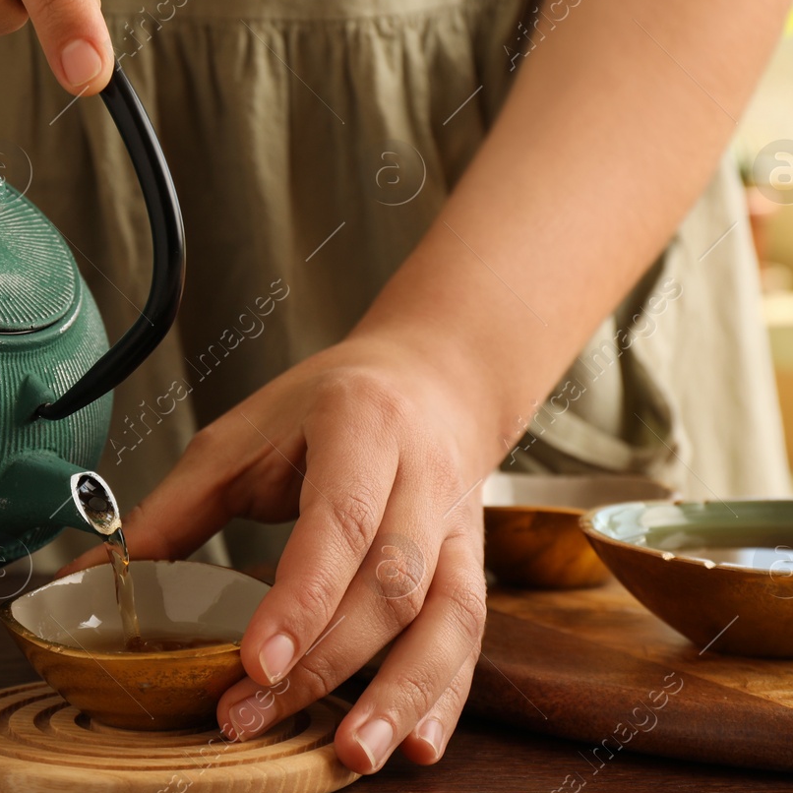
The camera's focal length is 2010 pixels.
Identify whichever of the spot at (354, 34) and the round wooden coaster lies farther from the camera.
the spot at (354, 34)

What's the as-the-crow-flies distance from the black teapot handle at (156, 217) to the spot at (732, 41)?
0.273 metres

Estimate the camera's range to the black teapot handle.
0.583 metres

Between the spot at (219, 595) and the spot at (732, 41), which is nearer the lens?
the spot at (219, 595)

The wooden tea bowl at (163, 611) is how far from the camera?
0.628 metres

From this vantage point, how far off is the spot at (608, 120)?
0.719 metres

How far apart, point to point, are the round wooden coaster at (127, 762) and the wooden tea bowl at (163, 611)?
0.086 metres

